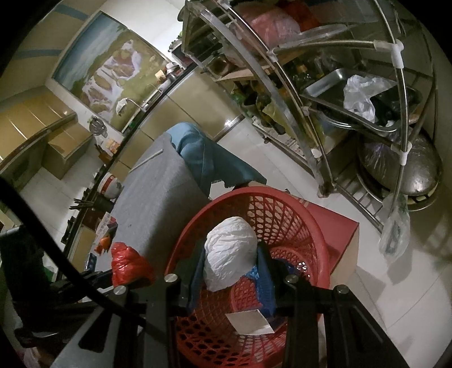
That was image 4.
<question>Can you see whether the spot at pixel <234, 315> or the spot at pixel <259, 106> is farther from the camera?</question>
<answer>spot at pixel <259, 106></answer>
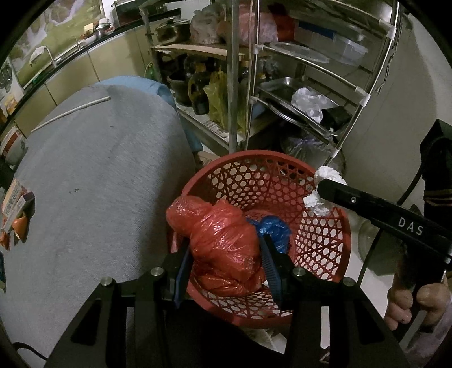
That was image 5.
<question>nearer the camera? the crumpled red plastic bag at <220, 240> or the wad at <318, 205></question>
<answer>crumpled red plastic bag</answer>
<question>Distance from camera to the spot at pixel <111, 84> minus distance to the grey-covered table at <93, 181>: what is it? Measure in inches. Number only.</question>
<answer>5.8</answer>
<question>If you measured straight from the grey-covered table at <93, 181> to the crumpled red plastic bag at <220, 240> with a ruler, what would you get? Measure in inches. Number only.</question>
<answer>7.6</answer>
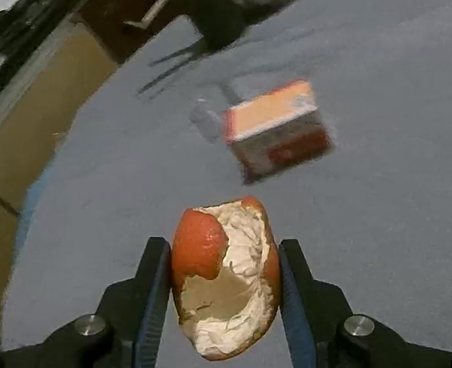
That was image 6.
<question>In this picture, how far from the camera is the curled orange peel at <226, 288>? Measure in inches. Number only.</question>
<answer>4.2</answer>
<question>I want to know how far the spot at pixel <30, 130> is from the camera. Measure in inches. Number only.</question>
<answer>28.0</answer>
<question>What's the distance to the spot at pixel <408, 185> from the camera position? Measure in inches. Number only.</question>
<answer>10.9</answer>
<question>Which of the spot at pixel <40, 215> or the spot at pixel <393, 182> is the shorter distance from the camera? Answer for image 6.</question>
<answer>spot at pixel <393, 182></answer>
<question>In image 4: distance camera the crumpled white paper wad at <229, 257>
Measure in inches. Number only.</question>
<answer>4.0</answer>
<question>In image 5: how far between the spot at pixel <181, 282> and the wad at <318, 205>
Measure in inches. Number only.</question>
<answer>5.4</answer>
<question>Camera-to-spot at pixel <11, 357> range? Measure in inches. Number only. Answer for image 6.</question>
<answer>2.9</answer>
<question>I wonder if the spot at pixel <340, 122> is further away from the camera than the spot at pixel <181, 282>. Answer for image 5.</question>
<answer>yes</answer>
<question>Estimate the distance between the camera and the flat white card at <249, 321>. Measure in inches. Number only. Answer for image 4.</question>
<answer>7.3</answer>
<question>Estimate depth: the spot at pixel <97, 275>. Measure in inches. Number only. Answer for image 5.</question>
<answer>4.9</answer>
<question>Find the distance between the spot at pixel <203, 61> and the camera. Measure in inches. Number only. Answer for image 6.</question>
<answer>22.4</answer>
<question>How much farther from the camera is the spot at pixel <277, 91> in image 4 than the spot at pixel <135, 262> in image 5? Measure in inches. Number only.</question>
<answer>10.6</answer>
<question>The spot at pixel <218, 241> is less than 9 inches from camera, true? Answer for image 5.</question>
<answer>yes</answer>
